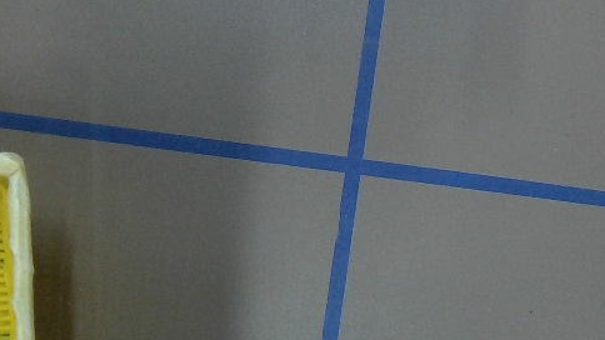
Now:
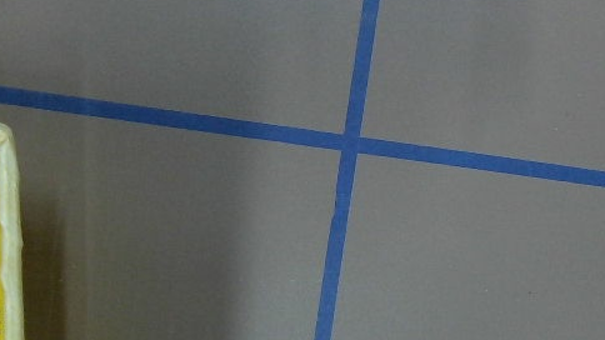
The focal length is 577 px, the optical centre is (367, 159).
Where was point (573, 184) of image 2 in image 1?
[573, 204]
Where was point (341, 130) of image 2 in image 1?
[345, 153]
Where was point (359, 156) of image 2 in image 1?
[362, 178]
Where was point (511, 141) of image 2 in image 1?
[512, 162]
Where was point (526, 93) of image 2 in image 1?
[526, 114]
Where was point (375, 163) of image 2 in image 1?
[378, 184]
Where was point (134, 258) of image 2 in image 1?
[141, 280]
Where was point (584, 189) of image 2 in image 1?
[584, 208]
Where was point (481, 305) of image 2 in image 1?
[484, 324]
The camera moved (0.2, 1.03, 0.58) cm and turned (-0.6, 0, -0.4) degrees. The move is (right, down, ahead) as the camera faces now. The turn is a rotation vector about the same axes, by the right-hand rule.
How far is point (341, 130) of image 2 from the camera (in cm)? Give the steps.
Same point in image 1: (345, 153)
Lens distortion: small
Without the rotation = (345, 153) rotated by (0.6, 0, 0.4) degrees = (345, 147)
Disparity in y = 147 − 130 = 17 px
Pixels from centre = 147 − 159 = -12 px
Depth = (focal length × move down − pixels from centre × move ahead) / disparity = (577 × 1.03 − (-12) × 0.58) / 17 = (594.31 − (-6.96)) / 17 = 601.27 / 17 = 35.4 cm
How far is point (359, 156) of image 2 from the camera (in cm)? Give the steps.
Same point in image 1: (362, 178)
Lens distortion: small
Without the rotation = (362, 178) rotated by (0.6, 0, 0.4) degrees = (362, 172)
Disparity in y = 172 − 156 = 16 px
Pixels from centre = 172 − 159 = 13 px
Depth = (focal length × move down − pixels from centre × move ahead) / disparity = (577 × 1.03 − 13 × 0.58) / 16 = (594.31 − 7.54) / 16 = 586.77 / 16 = 36.7 cm
